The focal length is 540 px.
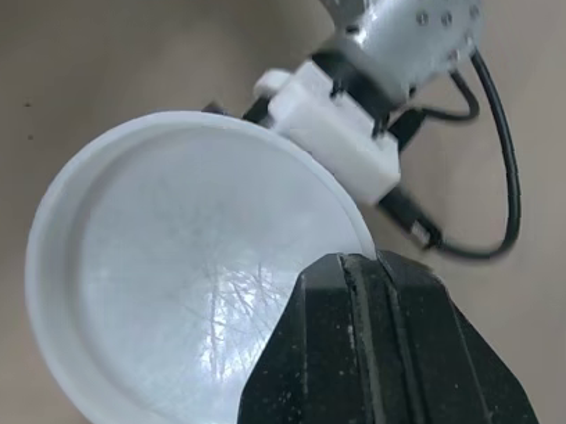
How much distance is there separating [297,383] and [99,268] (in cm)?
5.8

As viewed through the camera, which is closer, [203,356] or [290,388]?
[290,388]

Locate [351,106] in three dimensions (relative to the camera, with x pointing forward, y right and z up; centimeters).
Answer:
(18.8, 2.4, 3.7)

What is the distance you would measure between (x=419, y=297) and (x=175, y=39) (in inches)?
9.72

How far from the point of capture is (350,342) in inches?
2.58

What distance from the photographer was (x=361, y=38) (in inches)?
8.87

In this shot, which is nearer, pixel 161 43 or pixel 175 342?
pixel 175 342

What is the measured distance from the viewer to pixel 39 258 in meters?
0.10

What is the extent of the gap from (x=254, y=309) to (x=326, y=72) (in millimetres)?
142

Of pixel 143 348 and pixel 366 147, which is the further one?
pixel 366 147

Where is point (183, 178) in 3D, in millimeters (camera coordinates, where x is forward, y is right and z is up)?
(105, -19, 6)

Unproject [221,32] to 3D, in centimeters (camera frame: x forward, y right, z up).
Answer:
(29.5, -3.3, 9.6)

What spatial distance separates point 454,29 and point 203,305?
0.18m

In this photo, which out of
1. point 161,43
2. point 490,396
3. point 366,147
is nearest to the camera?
point 490,396

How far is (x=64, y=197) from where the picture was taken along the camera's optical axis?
0.325ft

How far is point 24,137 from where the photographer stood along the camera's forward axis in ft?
0.82

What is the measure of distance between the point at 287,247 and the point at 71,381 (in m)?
0.05

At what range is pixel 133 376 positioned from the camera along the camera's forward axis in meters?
0.11

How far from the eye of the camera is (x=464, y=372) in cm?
6.1

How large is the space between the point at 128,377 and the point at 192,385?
0.040ft

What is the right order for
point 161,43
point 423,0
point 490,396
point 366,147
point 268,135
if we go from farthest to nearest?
point 161,43 → point 423,0 → point 366,147 → point 268,135 → point 490,396

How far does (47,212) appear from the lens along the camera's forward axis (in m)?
0.10

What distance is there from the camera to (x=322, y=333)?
67 mm
